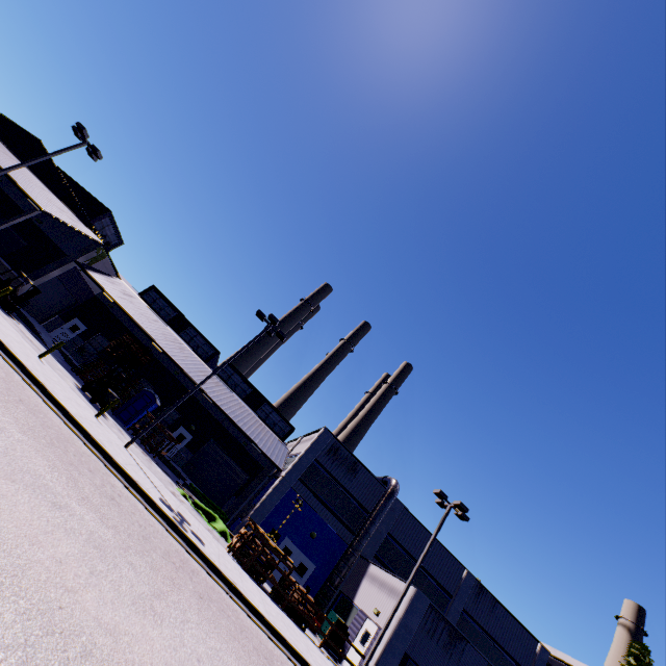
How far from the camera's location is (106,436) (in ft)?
46.9

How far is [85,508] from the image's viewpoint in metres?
7.25

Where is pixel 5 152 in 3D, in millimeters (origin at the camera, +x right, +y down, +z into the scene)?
(-26152, -14427, 26609)

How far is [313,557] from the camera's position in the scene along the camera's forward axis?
2378 centimetres

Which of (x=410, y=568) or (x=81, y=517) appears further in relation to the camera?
(x=410, y=568)

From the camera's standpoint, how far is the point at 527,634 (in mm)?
26469

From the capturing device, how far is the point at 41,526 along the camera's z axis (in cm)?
525

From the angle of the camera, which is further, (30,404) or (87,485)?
(30,404)

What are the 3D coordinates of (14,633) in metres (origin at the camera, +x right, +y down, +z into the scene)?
(-3.18, 2.99, 3.32)

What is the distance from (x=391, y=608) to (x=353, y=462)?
33.3ft

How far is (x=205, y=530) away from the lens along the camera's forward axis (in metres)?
16.1

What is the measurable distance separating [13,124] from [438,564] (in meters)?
52.6

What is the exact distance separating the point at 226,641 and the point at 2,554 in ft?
19.9

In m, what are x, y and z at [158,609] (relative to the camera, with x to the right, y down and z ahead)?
(-3.29, 5.21, 6.29)

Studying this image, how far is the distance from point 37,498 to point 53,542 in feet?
3.74

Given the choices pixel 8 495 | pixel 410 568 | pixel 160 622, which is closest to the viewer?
pixel 8 495

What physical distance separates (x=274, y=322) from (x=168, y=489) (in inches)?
420

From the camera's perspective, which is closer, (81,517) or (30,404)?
(81,517)

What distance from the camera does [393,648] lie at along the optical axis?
16.2 metres

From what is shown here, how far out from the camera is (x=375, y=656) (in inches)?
639

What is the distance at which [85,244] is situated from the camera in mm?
28125

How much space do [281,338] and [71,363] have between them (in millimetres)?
19415

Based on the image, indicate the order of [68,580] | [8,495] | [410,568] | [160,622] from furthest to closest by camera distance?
[410,568]
[160,622]
[8,495]
[68,580]
